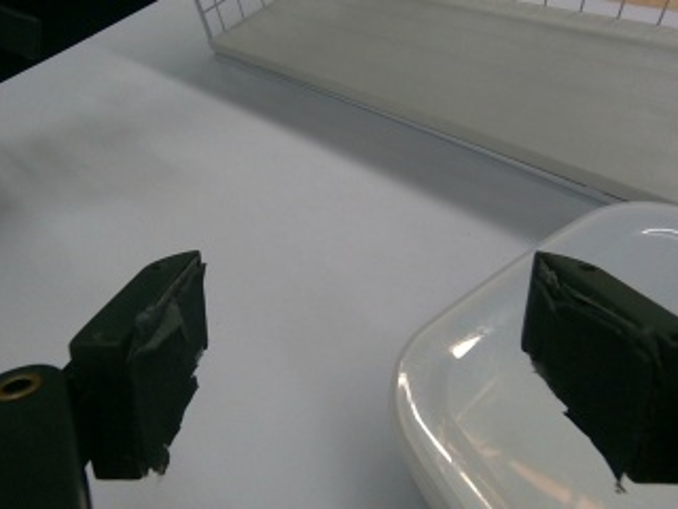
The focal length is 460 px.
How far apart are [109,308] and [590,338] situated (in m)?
0.079

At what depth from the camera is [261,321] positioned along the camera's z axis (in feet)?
0.759

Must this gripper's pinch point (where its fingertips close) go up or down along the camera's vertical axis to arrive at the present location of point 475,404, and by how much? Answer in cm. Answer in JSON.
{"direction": "down", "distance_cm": 5.3}

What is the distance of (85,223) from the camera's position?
29.6cm

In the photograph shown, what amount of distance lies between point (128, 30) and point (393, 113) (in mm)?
334

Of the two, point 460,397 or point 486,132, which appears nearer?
point 460,397

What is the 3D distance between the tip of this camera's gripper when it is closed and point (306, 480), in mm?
110

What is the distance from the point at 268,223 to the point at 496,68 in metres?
0.183

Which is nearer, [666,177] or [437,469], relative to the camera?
[437,469]

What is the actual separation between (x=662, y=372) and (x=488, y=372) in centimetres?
13.7

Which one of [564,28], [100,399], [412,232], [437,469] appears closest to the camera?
[100,399]

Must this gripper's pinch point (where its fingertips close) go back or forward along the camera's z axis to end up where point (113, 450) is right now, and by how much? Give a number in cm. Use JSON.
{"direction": "back", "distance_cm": 4.6}

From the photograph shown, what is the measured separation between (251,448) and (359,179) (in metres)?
0.164

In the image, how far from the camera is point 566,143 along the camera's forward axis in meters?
0.252

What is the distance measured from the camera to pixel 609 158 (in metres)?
0.241

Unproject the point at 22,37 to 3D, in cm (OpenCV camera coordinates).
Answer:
(-19.3, -13.2, 27.1)

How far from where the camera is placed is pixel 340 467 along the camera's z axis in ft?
0.604

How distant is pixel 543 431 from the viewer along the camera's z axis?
179mm

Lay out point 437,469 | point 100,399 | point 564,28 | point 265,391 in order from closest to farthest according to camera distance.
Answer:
point 100,399
point 437,469
point 265,391
point 564,28

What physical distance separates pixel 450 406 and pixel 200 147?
24.5cm

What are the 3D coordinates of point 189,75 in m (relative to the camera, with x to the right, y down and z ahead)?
(-0.129, -0.155, 0.393)

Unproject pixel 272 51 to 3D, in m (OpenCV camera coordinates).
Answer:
(-0.054, -0.163, 0.367)

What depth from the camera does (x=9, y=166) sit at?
349mm

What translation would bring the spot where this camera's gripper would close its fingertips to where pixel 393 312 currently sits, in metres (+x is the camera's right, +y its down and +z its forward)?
(0.020, 0.020, 0.110)

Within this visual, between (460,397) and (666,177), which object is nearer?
(460,397)

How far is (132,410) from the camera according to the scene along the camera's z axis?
0.215 ft

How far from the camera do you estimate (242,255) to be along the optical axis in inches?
10.26
